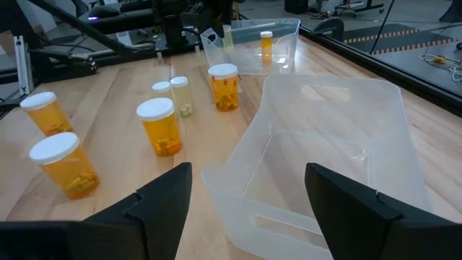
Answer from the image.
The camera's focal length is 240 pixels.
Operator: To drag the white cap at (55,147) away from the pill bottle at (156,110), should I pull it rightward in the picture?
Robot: no
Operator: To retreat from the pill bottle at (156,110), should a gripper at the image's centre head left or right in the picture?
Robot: right
